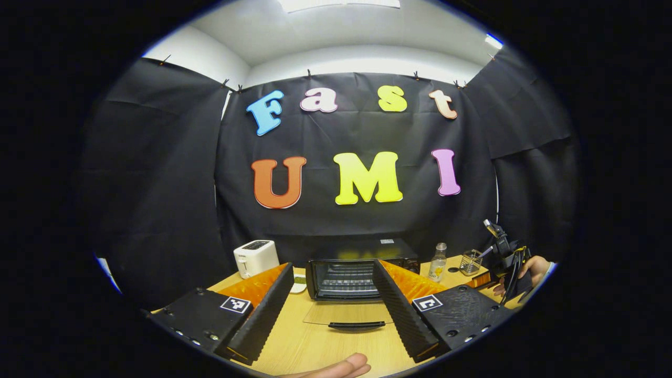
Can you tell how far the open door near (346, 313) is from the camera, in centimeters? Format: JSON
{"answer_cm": 39.0}

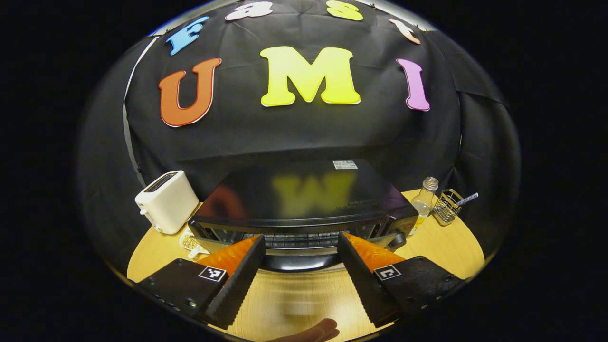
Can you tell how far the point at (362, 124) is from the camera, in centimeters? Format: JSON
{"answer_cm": 47.6}

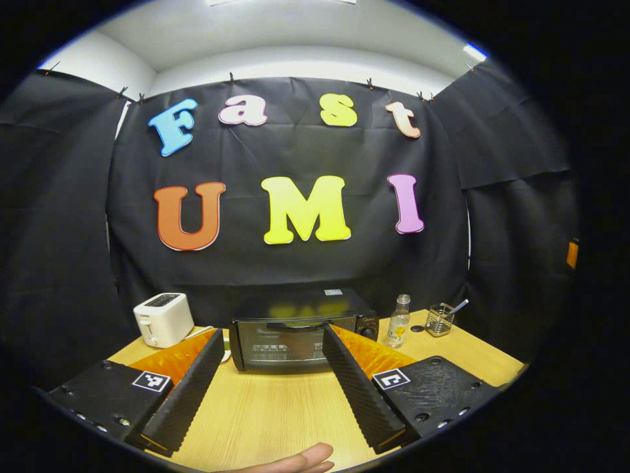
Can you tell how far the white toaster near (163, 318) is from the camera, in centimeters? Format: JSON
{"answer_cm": 45.7}

